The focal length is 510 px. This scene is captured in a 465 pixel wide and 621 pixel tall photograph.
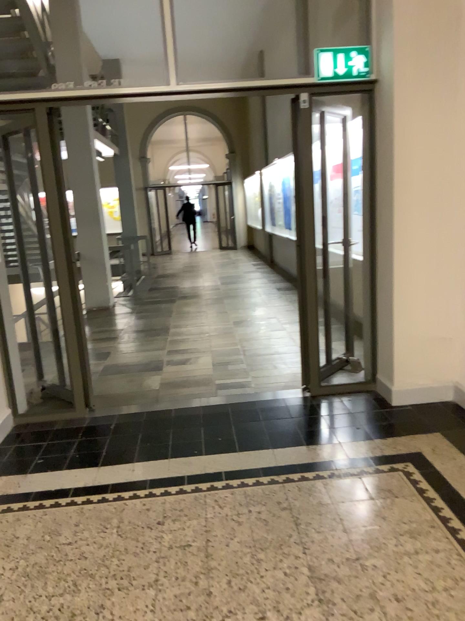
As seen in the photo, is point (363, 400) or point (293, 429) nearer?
point (293, 429)

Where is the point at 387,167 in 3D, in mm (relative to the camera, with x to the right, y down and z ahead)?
(971, -889, 3238)

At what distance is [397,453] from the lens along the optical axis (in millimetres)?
2855

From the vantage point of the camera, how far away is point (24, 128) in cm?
377

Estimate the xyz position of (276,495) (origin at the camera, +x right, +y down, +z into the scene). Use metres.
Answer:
(0.21, 0.92, 2.55)

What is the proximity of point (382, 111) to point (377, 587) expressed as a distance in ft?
8.64

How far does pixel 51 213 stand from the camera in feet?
11.5

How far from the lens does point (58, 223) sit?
3508 mm

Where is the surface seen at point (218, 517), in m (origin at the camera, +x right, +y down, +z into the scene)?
(-0.07, 0.97, 2.41)

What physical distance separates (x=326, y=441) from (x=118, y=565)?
142 cm

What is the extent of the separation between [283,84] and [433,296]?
5.65 ft

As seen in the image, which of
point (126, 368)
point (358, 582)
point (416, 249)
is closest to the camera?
point (358, 582)

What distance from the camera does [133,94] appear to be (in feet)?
10.9

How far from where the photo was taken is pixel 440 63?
10.4 feet

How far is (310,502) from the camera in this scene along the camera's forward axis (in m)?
2.46

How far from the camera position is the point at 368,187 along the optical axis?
3.77 metres

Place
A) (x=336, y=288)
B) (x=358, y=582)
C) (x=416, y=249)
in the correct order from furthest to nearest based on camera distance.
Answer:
(x=336, y=288)
(x=416, y=249)
(x=358, y=582)

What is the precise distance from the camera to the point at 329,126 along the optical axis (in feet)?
12.6

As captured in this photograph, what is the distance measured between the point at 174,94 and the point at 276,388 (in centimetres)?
222

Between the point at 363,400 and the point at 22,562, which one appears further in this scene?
the point at 363,400

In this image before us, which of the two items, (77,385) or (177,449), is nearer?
(177,449)

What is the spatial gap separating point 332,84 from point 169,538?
289cm

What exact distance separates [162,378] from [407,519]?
99.7 inches
